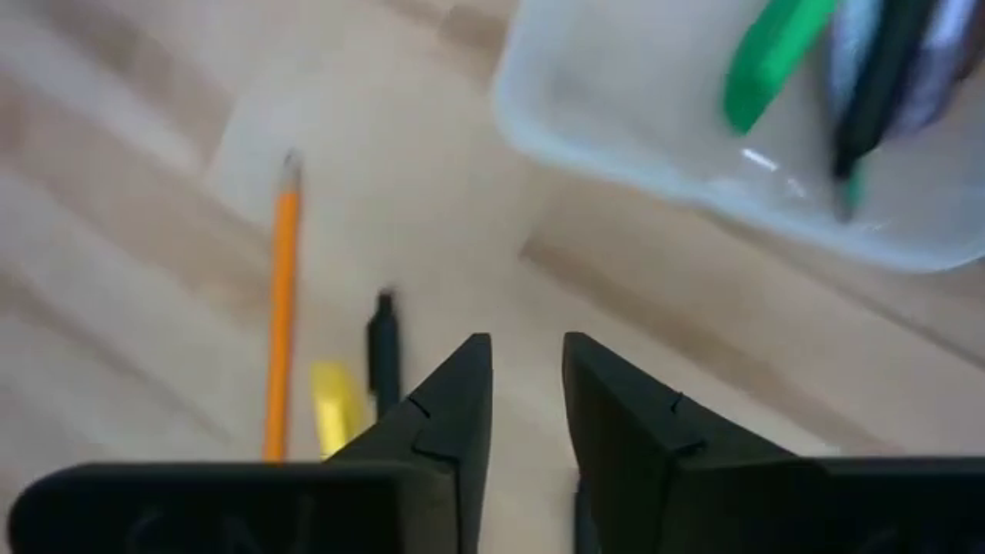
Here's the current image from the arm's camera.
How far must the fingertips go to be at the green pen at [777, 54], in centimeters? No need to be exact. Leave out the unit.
11
